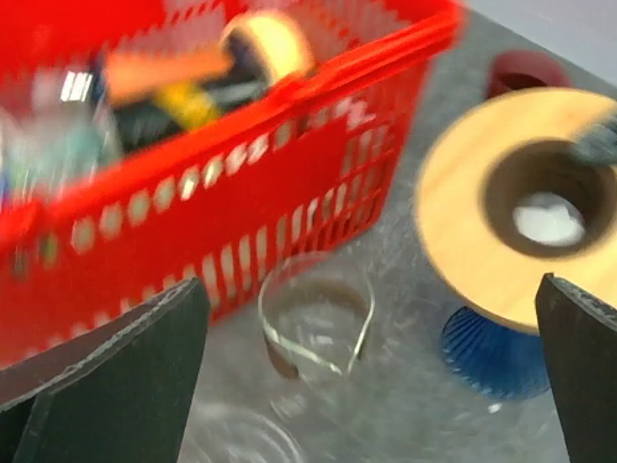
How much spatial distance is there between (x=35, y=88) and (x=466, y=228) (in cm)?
44.6

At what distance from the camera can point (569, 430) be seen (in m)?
0.120

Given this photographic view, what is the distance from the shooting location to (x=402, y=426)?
44.8 centimetres

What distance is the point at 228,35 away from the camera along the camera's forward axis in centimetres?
56.7

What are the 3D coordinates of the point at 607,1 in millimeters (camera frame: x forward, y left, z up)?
(694, -386, 298)

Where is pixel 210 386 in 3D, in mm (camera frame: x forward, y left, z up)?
(474, 76, -124)

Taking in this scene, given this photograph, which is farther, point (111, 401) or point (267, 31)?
point (267, 31)

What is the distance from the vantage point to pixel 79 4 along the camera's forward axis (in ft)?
1.734

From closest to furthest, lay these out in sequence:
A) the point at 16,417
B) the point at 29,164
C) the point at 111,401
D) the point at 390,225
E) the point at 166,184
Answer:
1. the point at 16,417
2. the point at 111,401
3. the point at 166,184
4. the point at 29,164
5. the point at 390,225

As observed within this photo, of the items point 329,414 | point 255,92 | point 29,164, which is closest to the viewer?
point 329,414

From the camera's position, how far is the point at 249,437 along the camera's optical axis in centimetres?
44.8

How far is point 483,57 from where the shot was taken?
0.743 meters

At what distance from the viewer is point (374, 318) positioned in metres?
0.507

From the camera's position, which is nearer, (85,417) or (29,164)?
(85,417)

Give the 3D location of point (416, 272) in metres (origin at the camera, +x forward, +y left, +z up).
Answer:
(0.536, -0.103, -0.038)

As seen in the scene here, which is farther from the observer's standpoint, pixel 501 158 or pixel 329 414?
pixel 329 414

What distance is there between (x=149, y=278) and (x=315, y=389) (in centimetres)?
16.7

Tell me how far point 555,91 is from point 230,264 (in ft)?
0.857

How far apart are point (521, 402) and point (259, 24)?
0.412m

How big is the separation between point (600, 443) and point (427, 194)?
0.174 metres

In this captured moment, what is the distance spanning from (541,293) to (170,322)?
3.50 inches

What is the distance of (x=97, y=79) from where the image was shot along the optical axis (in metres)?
0.527

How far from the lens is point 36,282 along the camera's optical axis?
32.4 cm
